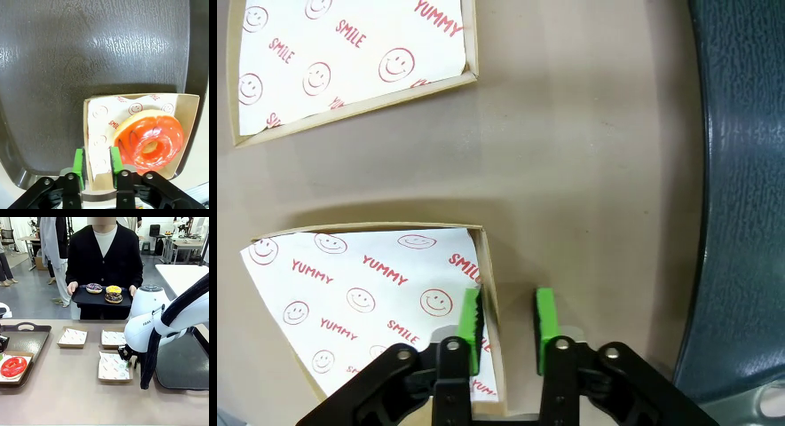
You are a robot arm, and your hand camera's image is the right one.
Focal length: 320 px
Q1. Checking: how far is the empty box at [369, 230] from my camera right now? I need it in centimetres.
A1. 15cm

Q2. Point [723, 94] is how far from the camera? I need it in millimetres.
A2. 116mm

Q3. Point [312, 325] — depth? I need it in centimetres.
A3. 16cm

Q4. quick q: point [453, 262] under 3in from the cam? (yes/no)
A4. no

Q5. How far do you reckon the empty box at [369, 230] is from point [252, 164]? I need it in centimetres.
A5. 9cm

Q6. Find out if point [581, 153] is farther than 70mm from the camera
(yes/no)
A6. yes

